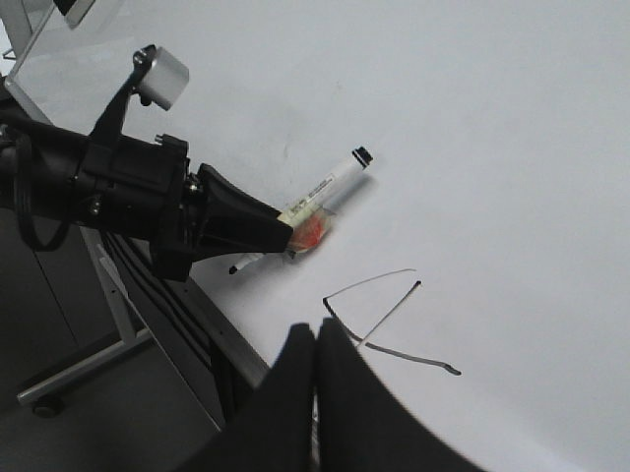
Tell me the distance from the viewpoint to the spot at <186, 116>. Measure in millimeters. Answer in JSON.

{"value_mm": 526}

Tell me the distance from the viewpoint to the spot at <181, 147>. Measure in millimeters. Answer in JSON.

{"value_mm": 311}

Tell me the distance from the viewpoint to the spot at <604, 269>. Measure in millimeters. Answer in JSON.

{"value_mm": 269}

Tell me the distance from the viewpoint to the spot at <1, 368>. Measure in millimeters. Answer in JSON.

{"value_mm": 1297}

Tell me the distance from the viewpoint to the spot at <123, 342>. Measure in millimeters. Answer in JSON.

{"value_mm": 1354}

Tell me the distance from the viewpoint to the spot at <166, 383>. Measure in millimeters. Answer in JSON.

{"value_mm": 1303}

